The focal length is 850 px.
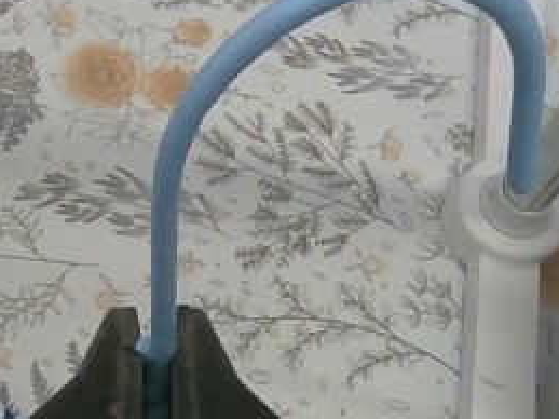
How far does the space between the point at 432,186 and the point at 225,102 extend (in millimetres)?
118

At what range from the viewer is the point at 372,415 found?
0.407 meters

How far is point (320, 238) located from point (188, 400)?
0.341 metres

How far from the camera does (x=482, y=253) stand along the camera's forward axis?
42.5 cm

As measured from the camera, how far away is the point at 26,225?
418 mm

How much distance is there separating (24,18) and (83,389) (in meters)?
0.405

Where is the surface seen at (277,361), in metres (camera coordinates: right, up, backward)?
(-0.002, -0.073, -0.410)

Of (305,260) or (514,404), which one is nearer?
(514,404)

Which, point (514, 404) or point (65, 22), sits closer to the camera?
point (514, 404)

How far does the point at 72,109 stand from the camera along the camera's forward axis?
0.446 m

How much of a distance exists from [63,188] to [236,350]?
12.1 cm

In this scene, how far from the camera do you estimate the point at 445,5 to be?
504 mm

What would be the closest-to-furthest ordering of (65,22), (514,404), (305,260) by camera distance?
(514,404), (305,260), (65,22)

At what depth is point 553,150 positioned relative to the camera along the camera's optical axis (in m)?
0.365

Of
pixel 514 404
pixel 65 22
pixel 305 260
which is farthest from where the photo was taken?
pixel 65 22

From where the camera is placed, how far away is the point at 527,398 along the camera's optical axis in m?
0.401

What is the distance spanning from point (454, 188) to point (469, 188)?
0.41 inches

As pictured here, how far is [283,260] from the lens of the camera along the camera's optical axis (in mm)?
430

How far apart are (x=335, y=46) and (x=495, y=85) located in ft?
0.288

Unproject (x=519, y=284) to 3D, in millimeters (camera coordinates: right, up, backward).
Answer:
(113, -36, -421)

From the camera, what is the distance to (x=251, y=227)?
17.11 inches

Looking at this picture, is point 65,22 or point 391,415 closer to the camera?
point 391,415

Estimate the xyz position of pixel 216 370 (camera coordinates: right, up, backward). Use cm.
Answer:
(-0.8, -2.1, -11.0)
